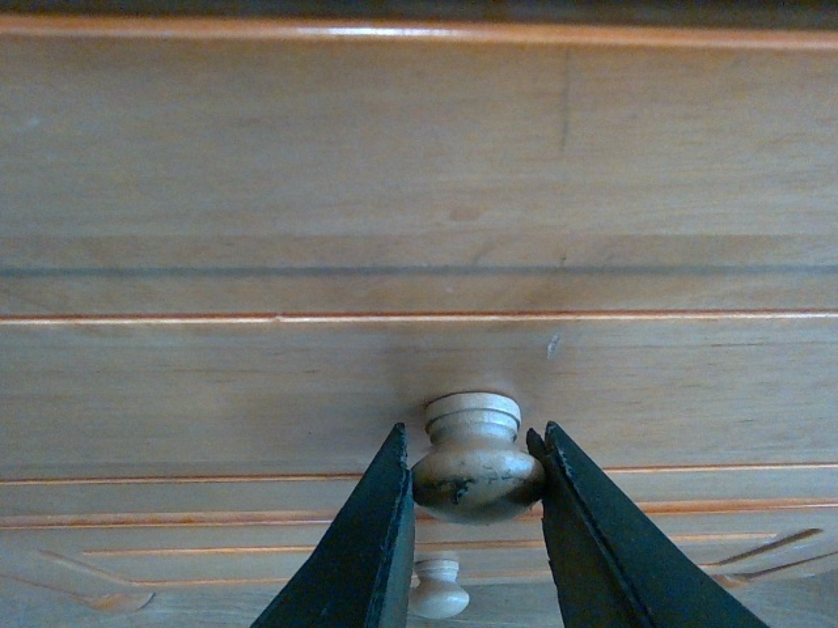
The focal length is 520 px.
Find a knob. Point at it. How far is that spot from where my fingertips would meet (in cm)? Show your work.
Where the fingertips would meet: pixel (461, 437), depth: about 10.0 cm
Knob: pixel (477, 467), depth: about 8.4 cm
Forward = object depth - fingertip depth = 8.4 - 10.0 = -1.6 cm
Right of the fingertips: about 0.1 cm
Down from the fingertips: about 0.1 cm
Straight-line distance = sqrt(forward^2 + right^2 + down^2) = sqrt((-1.6)^2 + 0.1^2 + 0.1^2) = 1.6 cm
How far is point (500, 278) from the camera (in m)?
0.07
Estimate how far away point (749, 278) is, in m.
0.07
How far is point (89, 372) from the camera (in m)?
0.08
